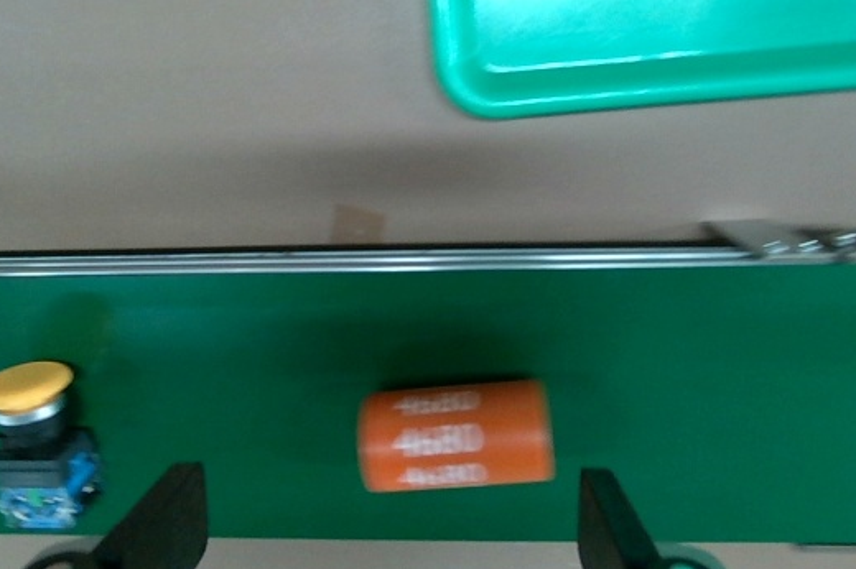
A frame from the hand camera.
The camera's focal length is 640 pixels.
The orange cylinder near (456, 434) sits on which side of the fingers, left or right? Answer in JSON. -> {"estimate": "right"}
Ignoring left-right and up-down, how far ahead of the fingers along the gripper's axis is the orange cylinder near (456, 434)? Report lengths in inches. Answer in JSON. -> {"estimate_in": 4}
